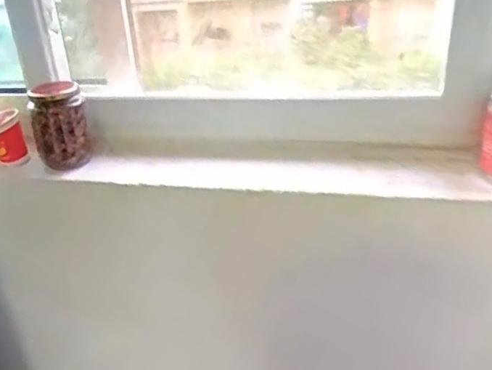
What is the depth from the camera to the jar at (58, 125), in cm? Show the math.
Opposite edges: (51, 81), (69, 170)
Real size parallel to the image plane ~ 15.0 cm
Size in the image = sqrt((69 - 51)**2 + (170 - 81)**2) = 91 px
Focal length ~ 500 px
Depth = focal length * real size / size in the image = 500 * 15.0 / 91 = 82.4 cm
